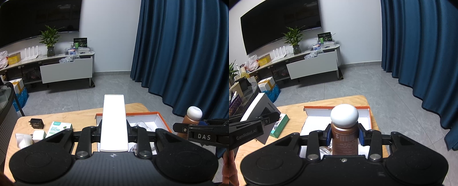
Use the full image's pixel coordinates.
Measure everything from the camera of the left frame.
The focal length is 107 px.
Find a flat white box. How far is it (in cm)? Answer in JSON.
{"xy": [114, 118], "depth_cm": 10.8}
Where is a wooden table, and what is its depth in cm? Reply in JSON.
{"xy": [80, 116], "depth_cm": 39.1}
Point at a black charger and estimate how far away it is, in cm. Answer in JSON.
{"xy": [36, 123], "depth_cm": 28.9}
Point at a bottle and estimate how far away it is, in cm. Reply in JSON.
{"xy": [192, 118], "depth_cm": 15.5}
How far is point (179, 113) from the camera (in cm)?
103.7
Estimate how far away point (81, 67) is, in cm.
112.7
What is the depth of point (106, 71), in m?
1.78
